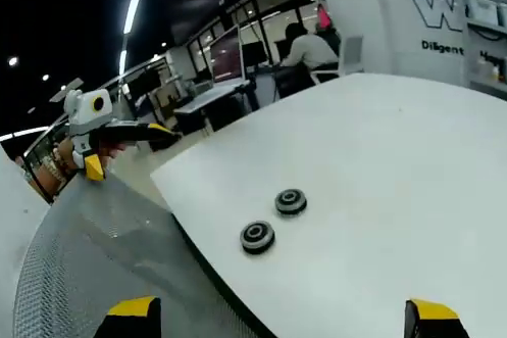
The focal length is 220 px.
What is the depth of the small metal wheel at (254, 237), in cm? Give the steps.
True size ≈ 4.0 cm
Edges: (242, 244), (272, 229)
Size in the image = √((272 − 242)² + (244 − 229)²) = 34 px
Distance = focal length × true size ÷ size in the image = 220 × 4.0 ÷ 34 = 25.9 cm
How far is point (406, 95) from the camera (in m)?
0.60
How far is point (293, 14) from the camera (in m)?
2.79
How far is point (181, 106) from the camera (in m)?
0.81
